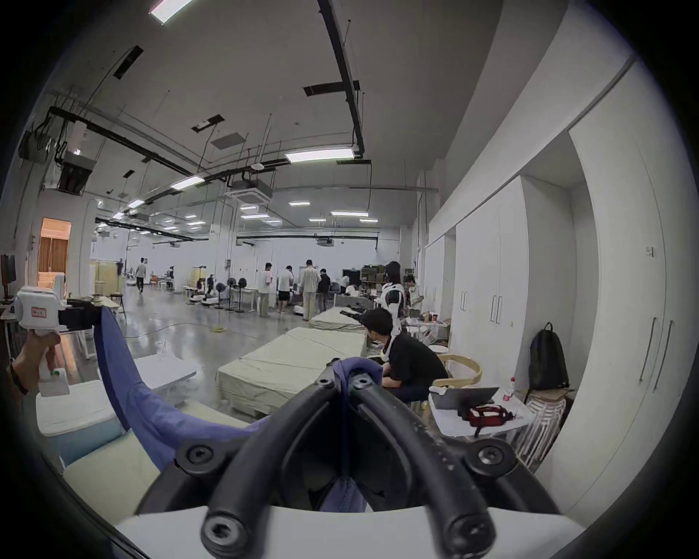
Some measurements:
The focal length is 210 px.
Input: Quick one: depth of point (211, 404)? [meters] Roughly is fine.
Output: It's roughly 1.55 meters from the lens.
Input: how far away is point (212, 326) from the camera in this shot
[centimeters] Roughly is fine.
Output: Looks like 412 centimeters.
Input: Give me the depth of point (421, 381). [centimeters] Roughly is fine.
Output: Around 135 centimeters.
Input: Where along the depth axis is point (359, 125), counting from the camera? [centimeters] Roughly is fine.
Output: It's about 260 centimeters away.
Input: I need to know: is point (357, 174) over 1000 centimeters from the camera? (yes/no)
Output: No
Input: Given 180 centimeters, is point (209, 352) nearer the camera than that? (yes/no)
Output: No
